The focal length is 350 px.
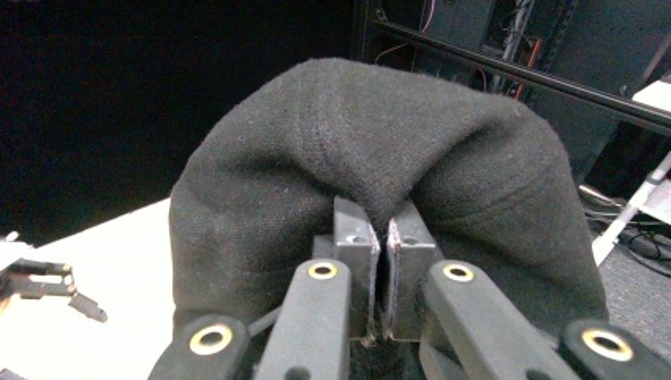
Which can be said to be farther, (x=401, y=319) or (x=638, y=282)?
(x=638, y=282)

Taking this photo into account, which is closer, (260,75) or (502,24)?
(260,75)

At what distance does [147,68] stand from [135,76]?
4.3 cm

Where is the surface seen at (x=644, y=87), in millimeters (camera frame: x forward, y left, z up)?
(1016, -921, 303)

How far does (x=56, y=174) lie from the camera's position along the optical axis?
1007 millimetres

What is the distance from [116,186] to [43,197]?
0.189m

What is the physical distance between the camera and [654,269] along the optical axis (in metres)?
1.402

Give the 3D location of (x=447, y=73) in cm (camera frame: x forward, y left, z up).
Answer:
(128.3, -41.9, 43.4)

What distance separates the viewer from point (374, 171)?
87 millimetres

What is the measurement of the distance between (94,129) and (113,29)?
0.292 metres

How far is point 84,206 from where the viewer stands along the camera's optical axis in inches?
43.64

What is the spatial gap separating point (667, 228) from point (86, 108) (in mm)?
2349

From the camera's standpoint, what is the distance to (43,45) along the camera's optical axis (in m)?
0.843

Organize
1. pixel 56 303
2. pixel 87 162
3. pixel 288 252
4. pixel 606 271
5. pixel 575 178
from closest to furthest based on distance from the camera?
pixel 288 252 < pixel 56 303 < pixel 87 162 < pixel 575 178 < pixel 606 271

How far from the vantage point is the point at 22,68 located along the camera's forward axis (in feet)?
2.764

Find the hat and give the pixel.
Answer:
(372, 133)

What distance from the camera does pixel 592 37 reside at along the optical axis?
53.76 inches

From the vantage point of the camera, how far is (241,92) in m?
1.246
